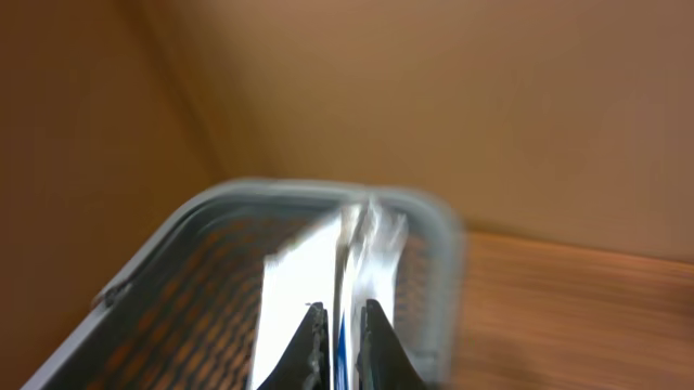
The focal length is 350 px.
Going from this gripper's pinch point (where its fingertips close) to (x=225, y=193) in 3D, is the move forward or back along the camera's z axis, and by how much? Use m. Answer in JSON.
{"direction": "forward", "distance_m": 0.313}

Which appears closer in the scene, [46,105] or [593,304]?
[46,105]

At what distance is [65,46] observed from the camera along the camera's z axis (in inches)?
16.47

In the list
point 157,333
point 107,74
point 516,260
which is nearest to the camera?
point 157,333

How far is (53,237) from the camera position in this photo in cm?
41.2

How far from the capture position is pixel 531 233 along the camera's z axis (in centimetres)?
60.7

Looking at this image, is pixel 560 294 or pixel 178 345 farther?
pixel 560 294

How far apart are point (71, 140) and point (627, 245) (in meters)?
0.80

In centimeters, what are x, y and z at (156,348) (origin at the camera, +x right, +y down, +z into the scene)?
(-19.5, 15.4, 35.3)

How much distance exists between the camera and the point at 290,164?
746mm

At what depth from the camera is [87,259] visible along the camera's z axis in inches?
17.46

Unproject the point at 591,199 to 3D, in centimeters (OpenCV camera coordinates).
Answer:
(35.8, 0.6, 51.6)

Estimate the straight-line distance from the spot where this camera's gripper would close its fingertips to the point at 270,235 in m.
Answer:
0.36

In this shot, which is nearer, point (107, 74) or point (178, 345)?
point (178, 345)

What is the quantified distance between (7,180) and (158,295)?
0.712 feet

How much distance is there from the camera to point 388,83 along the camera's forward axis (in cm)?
52.1

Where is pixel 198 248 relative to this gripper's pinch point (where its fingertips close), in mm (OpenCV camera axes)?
(-169, 26, 303)

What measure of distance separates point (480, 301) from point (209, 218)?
1.359 feet

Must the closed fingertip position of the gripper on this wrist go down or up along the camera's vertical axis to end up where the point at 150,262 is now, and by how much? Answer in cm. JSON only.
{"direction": "down", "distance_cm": 3.3}

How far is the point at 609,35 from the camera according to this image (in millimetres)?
373

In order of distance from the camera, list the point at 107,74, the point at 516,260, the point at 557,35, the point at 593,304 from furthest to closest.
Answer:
the point at 516,260, the point at 593,304, the point at 107,74, the point at 557,35

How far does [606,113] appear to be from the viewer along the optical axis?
426mm

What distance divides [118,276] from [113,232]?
6.93 inches

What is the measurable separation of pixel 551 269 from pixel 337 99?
1.448 ft

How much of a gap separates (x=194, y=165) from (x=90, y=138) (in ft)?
0.55

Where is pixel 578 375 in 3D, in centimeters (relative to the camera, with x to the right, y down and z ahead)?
(29.0, 22.7, 44.0)

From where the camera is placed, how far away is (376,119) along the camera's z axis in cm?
57.6
